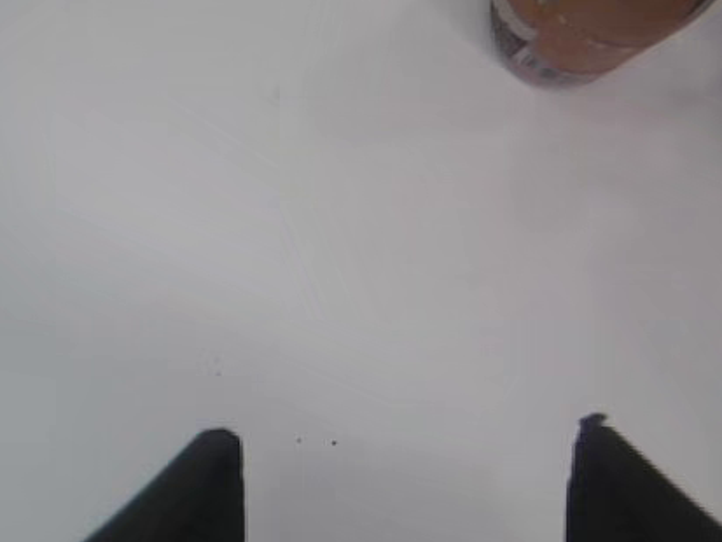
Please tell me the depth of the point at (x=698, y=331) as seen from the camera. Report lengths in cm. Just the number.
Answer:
33.8
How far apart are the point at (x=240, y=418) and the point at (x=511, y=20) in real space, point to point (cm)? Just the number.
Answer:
16.9
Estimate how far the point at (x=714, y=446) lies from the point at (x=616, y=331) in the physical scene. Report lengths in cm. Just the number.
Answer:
6.1
